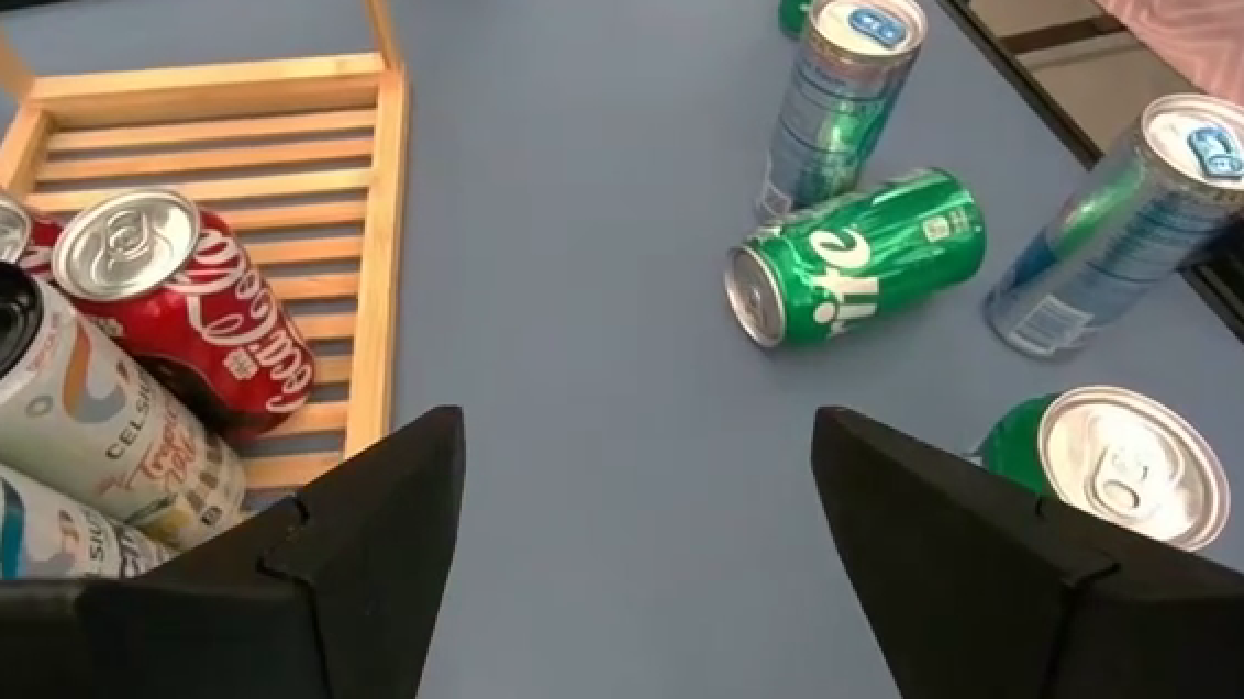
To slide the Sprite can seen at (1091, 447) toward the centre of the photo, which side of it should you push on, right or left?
Right.
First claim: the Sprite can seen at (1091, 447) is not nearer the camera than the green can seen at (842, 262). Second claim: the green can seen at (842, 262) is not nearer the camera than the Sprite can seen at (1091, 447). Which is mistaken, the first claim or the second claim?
The first claim.
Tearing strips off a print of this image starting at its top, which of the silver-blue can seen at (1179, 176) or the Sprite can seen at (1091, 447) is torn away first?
The silver-blue can.
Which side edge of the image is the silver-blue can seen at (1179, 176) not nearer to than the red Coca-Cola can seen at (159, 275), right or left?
Left.
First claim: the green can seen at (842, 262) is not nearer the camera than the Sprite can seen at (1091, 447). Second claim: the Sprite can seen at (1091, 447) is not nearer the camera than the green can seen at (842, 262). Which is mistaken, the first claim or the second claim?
The second claim.
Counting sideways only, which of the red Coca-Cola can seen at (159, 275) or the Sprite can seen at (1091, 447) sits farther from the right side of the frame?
The red Coca-Cola can.
